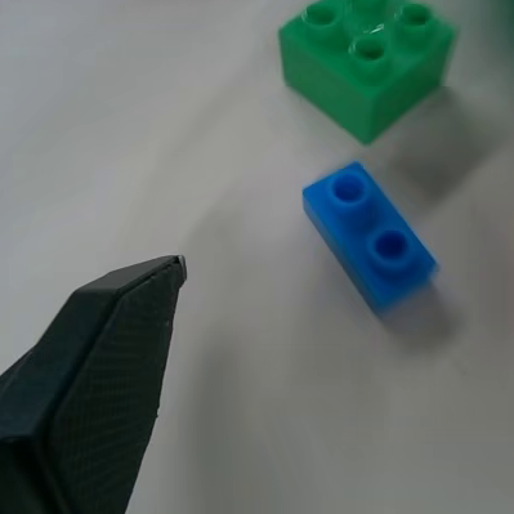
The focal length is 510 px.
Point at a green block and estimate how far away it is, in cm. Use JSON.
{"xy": [366, 50], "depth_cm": 13.0}
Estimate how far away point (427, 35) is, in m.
0.13
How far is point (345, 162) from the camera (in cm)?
14.4
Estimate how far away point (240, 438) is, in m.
0.11
